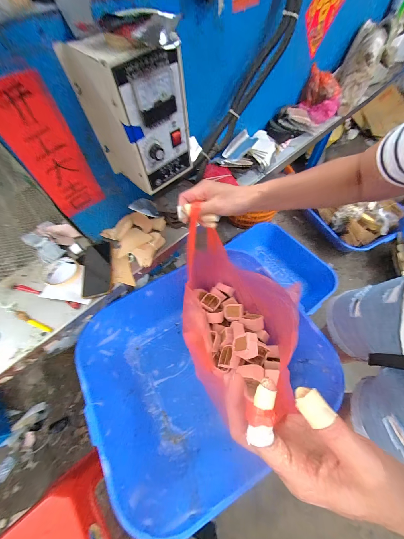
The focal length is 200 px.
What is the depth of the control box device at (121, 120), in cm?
38.9
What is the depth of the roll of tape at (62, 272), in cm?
53.2
